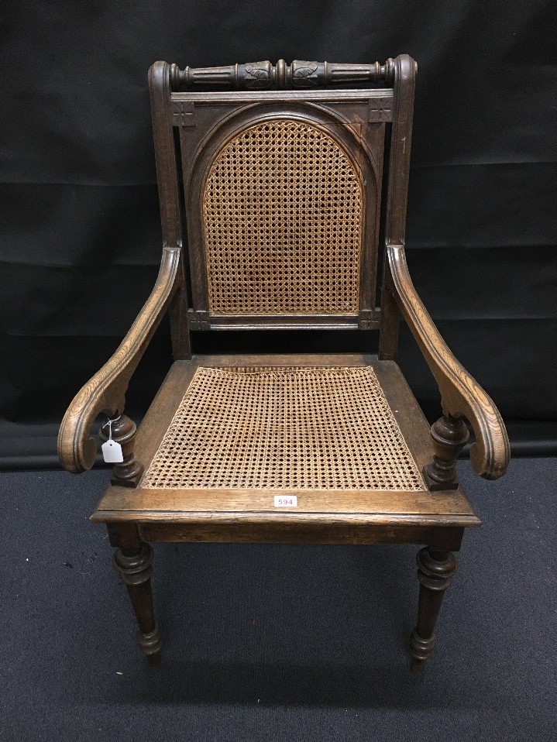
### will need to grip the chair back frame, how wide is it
50 centimetres

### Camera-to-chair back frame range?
129 centimetres

